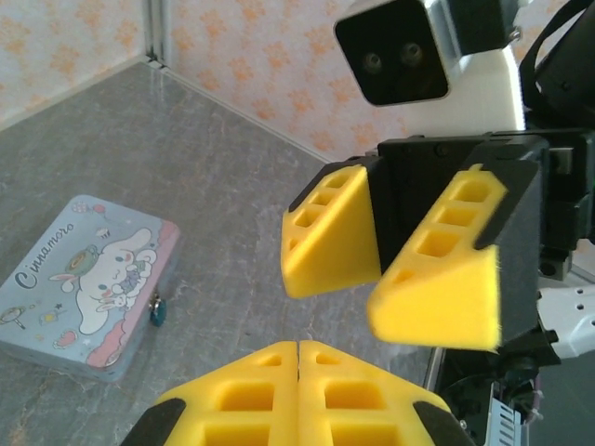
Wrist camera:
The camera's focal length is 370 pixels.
1. The teal padlock @ column 159, row 313 and the tin @ column 88, row 280: distance (inches)? A rough figure will do.
Around 3 inches.
2. I want to know how far the spot at column 46, row 240 is from the camera. Answer in inches. A rough figure will do.
Approximately 15 inches.
3. Given 6 inches, is the tin @ column 88, row 280 nearer the camera than that? True or false?
False
